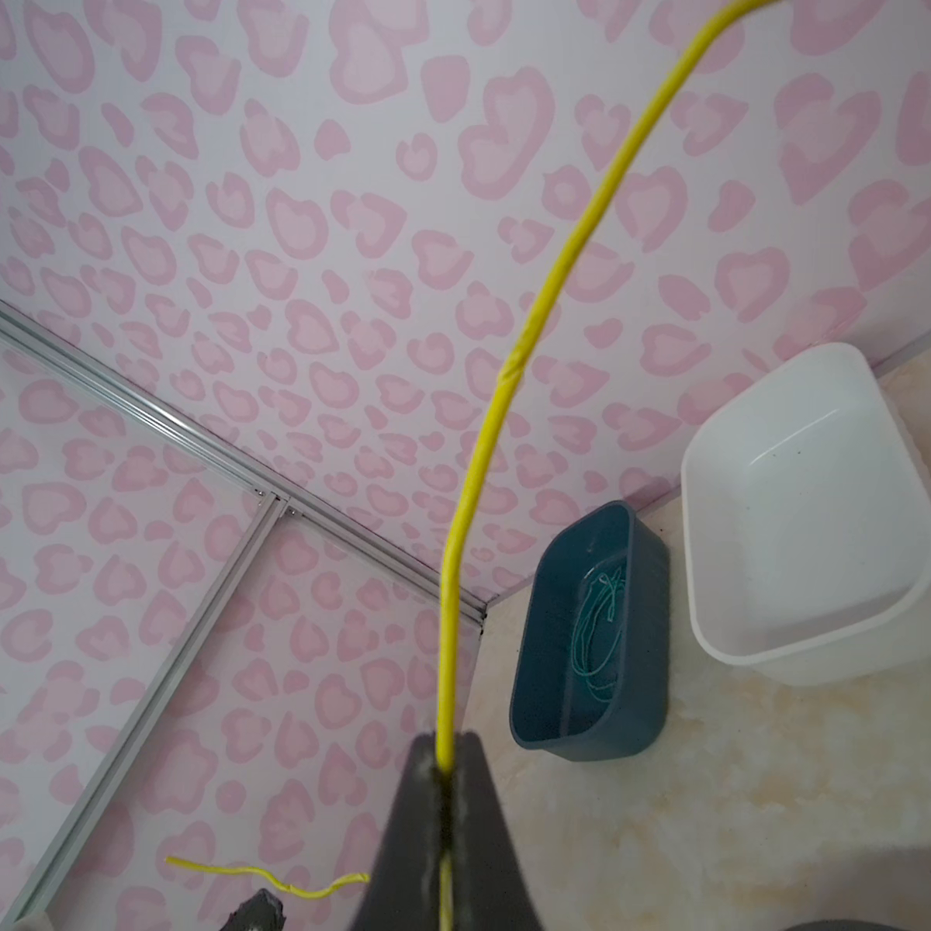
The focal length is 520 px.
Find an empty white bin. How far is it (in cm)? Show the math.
Location: (812, 517)
Edges: (737, 395), (868, 672)
Apparent span = √((868 − 737)² + (672 − 395)²) = 306 px
Physical span ≈ 24.2 cm
Distance = focal length × physical span / apparent span = 520 × 24.2 / 306 = 41.1 cm
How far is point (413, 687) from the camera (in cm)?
83.8
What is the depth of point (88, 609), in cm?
67.8
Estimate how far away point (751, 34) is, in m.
0.36
